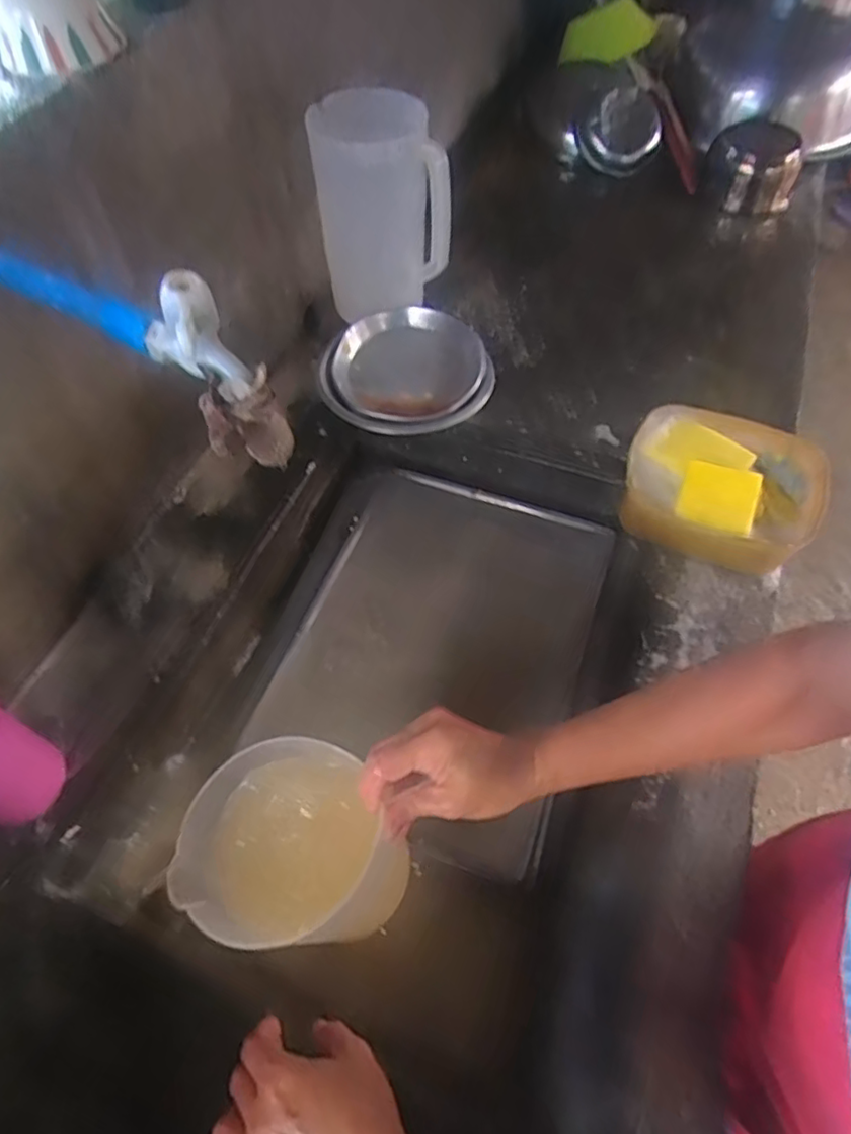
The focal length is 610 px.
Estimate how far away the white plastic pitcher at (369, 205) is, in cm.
83.5
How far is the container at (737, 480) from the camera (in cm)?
69.5
